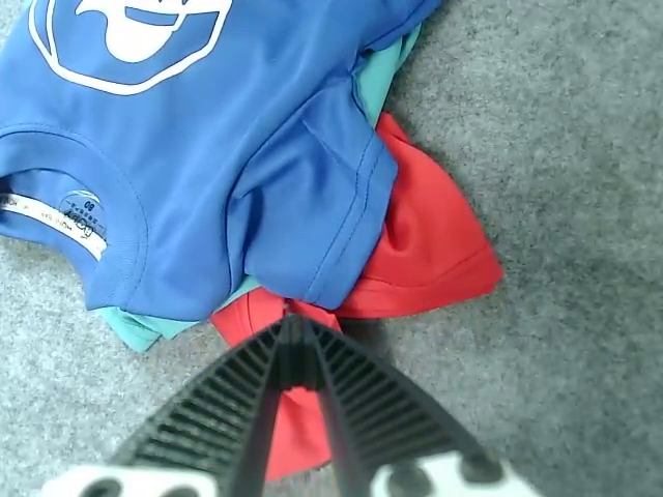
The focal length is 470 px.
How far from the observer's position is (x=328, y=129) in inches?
8.17

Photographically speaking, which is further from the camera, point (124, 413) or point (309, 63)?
point (124, 413)

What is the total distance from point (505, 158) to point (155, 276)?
0.189 metres

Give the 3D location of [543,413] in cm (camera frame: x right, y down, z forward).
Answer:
(10.9, 8.3, 23.8)

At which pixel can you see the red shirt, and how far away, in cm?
(425, 250), 21.6 cm

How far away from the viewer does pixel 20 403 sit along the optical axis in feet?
0.895

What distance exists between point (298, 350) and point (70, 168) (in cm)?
19.9

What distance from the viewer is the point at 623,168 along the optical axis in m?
0.243

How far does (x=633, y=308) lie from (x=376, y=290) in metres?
0.131

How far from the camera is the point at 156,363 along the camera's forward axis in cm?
26.5

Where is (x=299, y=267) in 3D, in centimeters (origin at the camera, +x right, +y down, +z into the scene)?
(-1.4, 0.8, 21.6)

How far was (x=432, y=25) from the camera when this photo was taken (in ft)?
0.861

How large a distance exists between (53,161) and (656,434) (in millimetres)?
343

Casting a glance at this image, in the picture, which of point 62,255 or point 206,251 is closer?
point 206,251

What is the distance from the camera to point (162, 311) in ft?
0.729

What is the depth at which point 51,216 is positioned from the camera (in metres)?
0.256

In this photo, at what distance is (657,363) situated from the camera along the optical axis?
0.767ft

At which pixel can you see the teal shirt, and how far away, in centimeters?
(146,329), 25.7 centimeters

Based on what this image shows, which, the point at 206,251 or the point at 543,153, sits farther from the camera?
the point at 543,153
